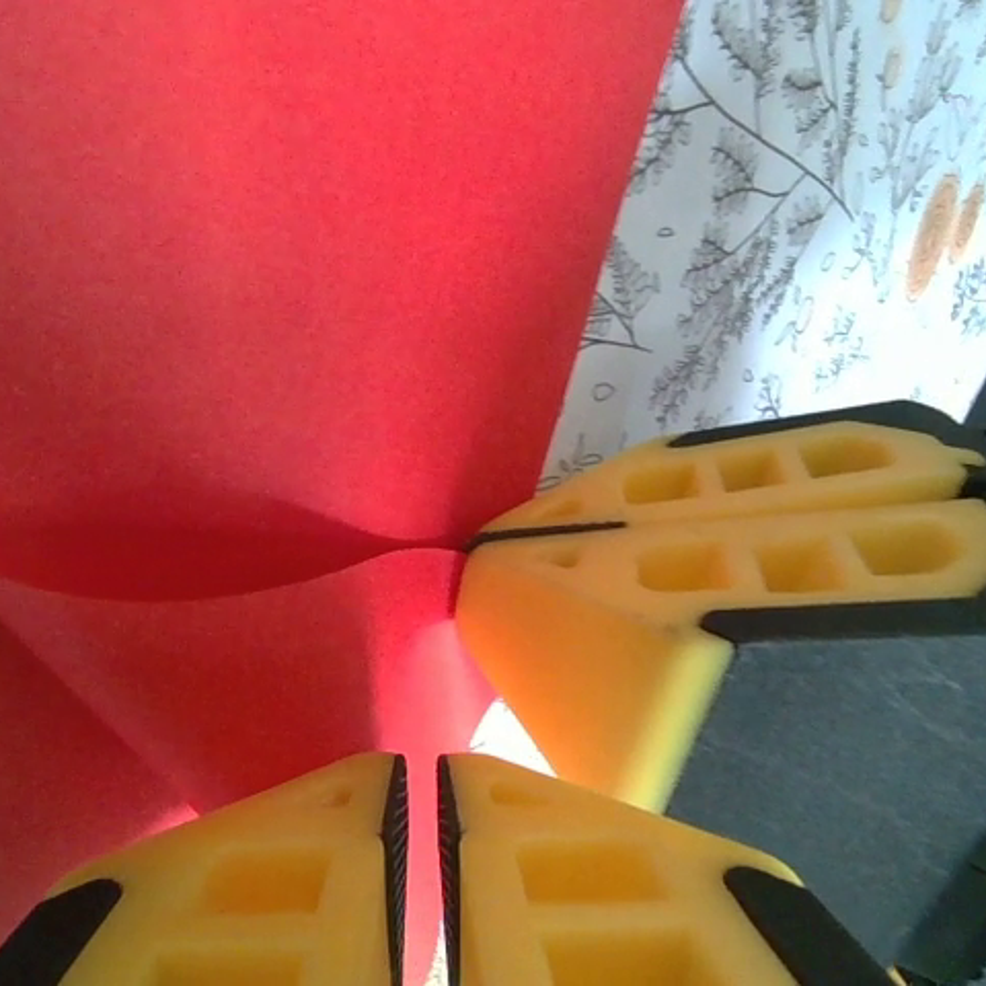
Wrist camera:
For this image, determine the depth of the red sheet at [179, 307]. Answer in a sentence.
That's 7.2 centimetres.

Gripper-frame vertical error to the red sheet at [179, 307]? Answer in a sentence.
Offset is 5.6 centimetres up.

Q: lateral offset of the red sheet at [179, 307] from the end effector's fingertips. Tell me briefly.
Estimate: 2.2 centimetres left.

